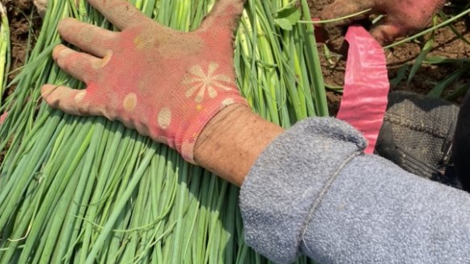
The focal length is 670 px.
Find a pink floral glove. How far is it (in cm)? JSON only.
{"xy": [151, 68], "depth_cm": 60.1}
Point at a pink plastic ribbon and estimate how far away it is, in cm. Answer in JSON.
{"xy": [364, 85], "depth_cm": 61.9}
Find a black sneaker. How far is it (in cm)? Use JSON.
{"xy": [420, 136], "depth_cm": 70.7}
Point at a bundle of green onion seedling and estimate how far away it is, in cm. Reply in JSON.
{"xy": [156, 232], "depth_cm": 59.8}
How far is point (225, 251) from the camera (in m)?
0.60
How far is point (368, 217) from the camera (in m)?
0.49
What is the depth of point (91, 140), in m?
0.62
